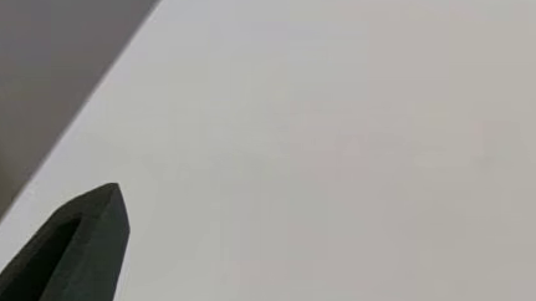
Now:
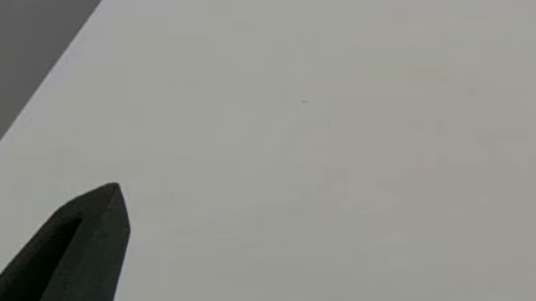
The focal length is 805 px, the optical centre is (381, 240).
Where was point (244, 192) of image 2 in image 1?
[354, 111]
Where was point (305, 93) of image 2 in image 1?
[420, 17]
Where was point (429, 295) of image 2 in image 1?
[527, 230]
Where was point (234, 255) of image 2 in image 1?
[341, 172]
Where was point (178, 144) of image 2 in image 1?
[294, 58]
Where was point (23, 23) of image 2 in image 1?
out of view
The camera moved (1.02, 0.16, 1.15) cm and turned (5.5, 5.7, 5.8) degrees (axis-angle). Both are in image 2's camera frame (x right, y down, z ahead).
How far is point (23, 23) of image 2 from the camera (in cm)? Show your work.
Match in image 1: out of view, so can't triangulate
Depth ≈ 68.7 cm
